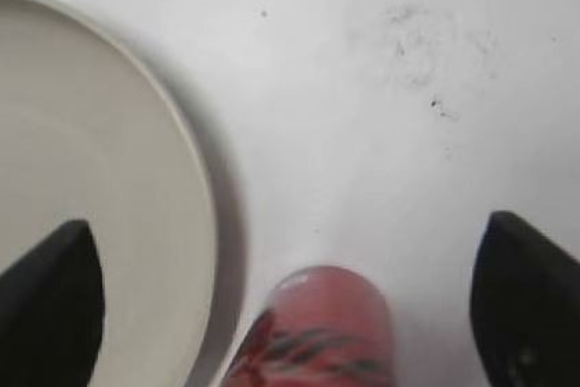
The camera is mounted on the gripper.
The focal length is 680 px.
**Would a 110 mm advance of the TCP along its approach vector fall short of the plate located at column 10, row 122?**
yes

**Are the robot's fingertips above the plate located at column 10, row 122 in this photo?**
no

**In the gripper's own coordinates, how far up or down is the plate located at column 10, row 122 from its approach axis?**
37 mm down

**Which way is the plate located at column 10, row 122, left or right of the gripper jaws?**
left

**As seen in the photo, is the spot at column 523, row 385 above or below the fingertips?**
below

